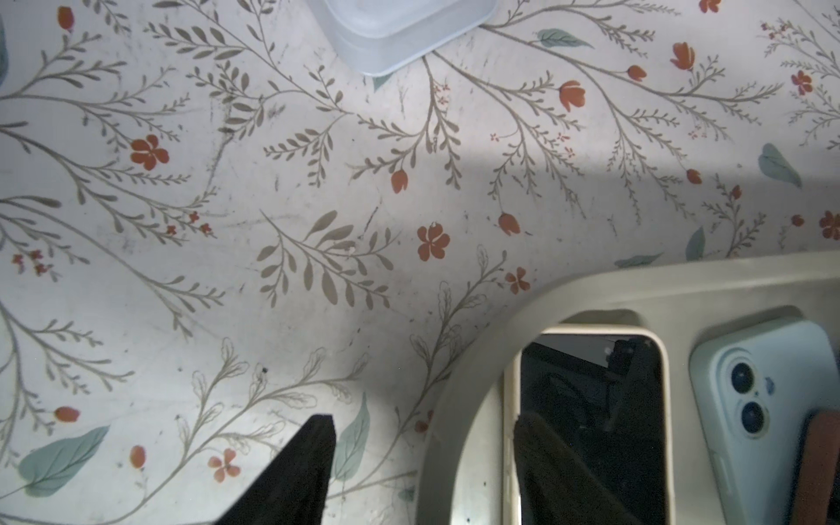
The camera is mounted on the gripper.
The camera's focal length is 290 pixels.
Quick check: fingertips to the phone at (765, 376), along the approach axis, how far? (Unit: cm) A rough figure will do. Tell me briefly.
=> Roughly 4 cm.
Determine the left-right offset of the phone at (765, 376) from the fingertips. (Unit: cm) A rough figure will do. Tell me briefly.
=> About 17 cm right, I think.
